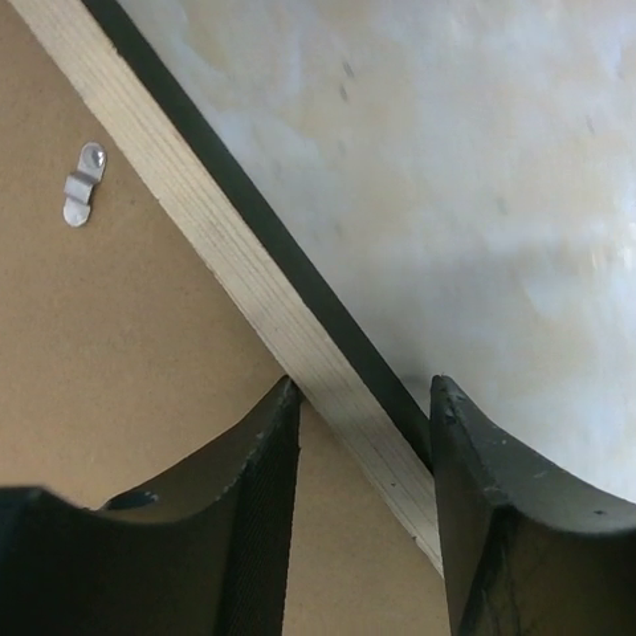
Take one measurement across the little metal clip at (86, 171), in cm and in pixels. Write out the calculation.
Real size: about 2.5 cm
Endpoints: (69, 223), (96, 142)
Apparent size = sqrt((96 - 69)^2 + (223 - 142)^2) = 85 px
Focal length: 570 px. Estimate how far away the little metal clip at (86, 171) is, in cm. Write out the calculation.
Distance from the camera = focal length * real size / apparent size = 570 * 2.5 / 85 = 16.8 cm
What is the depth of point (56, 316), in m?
0.17
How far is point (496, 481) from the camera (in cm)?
8.3
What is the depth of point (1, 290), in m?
0.17
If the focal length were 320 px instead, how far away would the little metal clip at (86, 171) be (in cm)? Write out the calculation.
Distance from the camera = focal length * real size / apparent size = 320 * 2.5 / 85 = 9.4 cm
